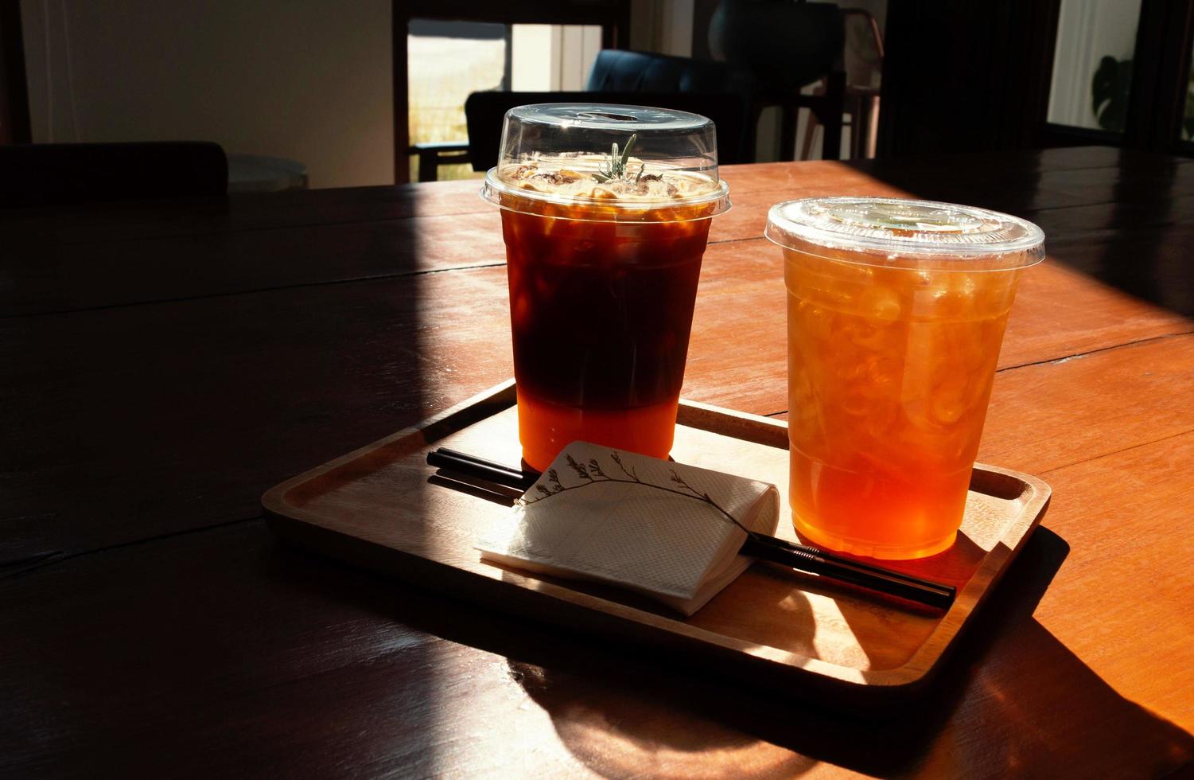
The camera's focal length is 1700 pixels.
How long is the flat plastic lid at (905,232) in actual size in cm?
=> Best guess, 9.8 cm.
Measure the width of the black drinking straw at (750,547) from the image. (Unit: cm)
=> 0.8 cm, roughly.
